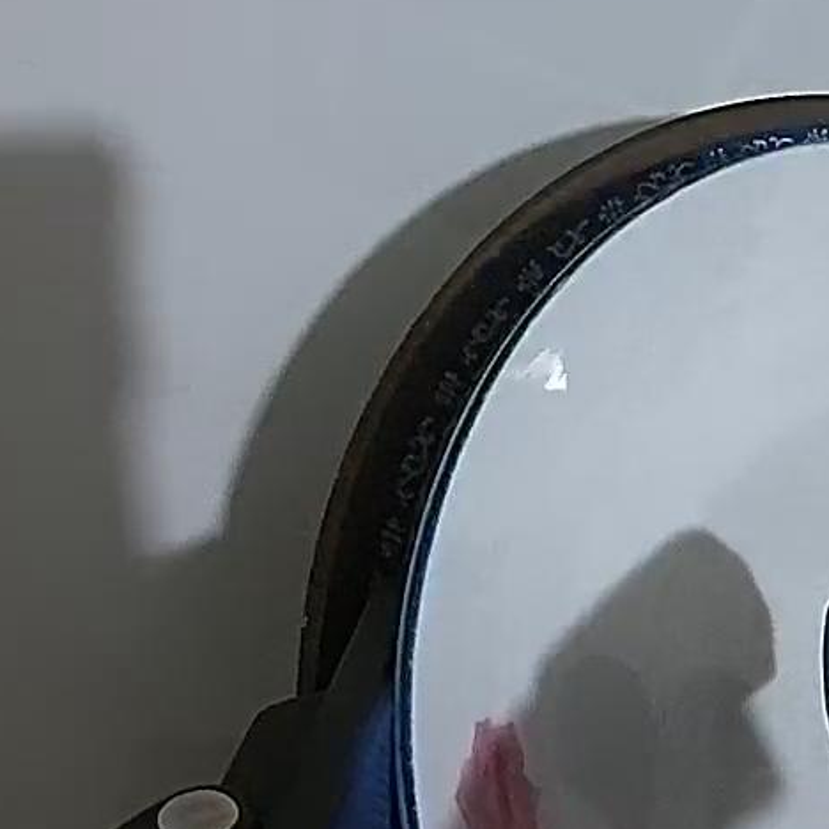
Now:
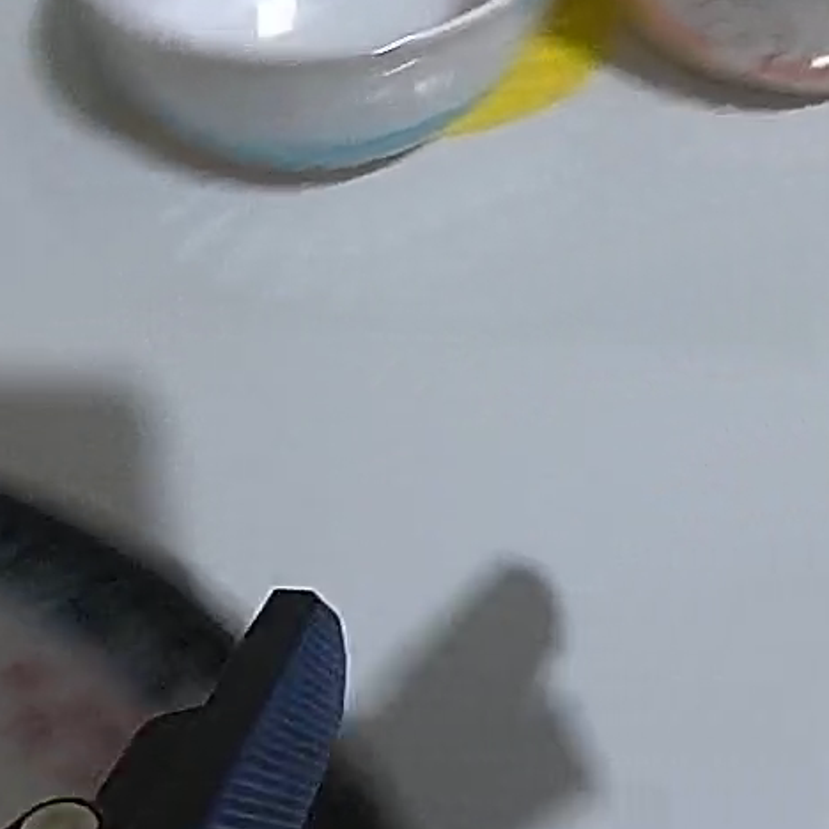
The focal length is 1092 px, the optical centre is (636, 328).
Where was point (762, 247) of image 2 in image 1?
out of view
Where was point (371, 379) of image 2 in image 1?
out of view
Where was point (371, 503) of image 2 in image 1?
out of view
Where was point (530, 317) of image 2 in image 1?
out of view
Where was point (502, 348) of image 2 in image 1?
out of view
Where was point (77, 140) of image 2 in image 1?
out of view
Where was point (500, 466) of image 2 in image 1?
out of view
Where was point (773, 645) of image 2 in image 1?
out of view
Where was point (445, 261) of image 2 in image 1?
out of view
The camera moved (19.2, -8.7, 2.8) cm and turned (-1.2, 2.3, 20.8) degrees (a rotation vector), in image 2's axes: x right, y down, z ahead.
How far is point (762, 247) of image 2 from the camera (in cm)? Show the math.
Match in image 1: out of view, so can't triangulate
Estimated depth ≈ 26.4 cm
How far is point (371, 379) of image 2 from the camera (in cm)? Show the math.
Match in image 1: out of view, so can't triangulate
Estimated depth ≈ 22.8 cm
